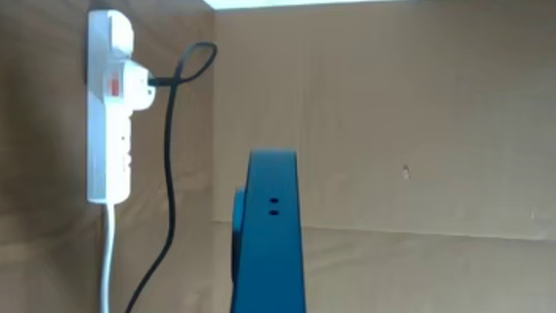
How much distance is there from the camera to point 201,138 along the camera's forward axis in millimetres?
922

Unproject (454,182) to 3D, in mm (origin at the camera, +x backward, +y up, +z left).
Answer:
(-897, -46, -301)

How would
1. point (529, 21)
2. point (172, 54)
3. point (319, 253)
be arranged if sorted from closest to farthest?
point (172, 54), point (529, 21), point (319, 253)

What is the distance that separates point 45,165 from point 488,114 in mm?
707

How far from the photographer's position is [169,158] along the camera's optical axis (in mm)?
772

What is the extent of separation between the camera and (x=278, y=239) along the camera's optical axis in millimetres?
100

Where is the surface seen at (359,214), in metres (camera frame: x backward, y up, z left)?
(-0.937, -0.105, -0.146)

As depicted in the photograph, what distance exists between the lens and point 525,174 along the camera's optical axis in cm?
87.1

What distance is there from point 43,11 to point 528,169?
2.510 ft

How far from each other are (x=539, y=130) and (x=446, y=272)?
0.929ft

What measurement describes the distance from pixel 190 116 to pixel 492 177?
518 mm

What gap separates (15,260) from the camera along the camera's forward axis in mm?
419

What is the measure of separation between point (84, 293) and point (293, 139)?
51.4 cm

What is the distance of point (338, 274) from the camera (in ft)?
3.121

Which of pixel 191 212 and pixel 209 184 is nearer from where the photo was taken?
pixel 191 212

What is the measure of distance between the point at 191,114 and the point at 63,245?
1.354 ft

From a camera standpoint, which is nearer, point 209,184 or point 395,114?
point 395,114

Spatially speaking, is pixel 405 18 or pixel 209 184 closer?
pixel 405 18

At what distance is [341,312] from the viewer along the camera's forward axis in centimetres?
95.4

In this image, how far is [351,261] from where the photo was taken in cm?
94.5

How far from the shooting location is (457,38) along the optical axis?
0.882m

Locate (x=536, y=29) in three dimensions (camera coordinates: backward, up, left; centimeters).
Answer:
(-85.4, 20.4, -41.5)

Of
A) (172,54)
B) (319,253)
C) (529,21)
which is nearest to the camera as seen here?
(172,54)
